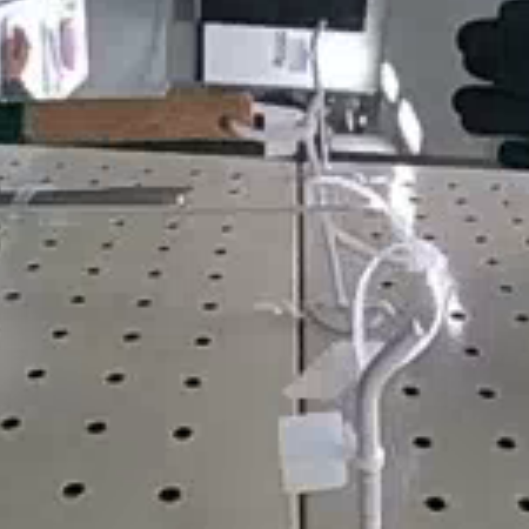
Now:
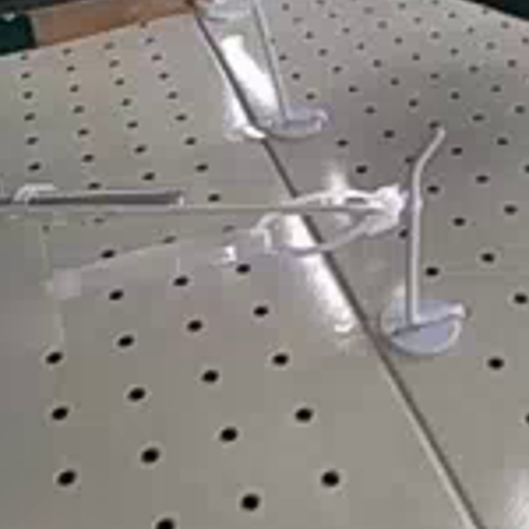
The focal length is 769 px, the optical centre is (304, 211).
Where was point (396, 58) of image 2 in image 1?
[520, 261]
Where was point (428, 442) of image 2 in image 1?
out of view
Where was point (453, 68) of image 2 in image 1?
out of view
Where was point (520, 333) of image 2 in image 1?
out of view
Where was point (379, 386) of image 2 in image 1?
out of view
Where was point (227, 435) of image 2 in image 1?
out of view
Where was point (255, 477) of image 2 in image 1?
out of view
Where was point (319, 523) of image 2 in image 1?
out of view
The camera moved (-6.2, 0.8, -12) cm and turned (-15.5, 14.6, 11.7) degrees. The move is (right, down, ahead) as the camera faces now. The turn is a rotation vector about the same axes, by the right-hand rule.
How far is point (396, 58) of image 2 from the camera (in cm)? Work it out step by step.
Match in image 1: (520, 261)
Lens distortion: small
Without the rotation = (520, 261) rotated by (15.5, -14.6, -11.7) degrees = (306, 28)
Shift in x = 306 − 396 = -90 px
Pixels from centre = 306 − 304 = 2 px
Depth = (focal length × move right − pixels from centre × move ahead) ÷ shift = (769 × (-6.2) − 2 × (-12)) ÷ (-90) = (-4767.8 − (-24)) ÷ (-90) = -4743.8 ÷ (-90) = 52.7 cm
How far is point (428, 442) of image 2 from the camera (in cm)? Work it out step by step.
Match in image 1: out of view, so can't triangulate
Estimated depth ≈ 27.7 cm
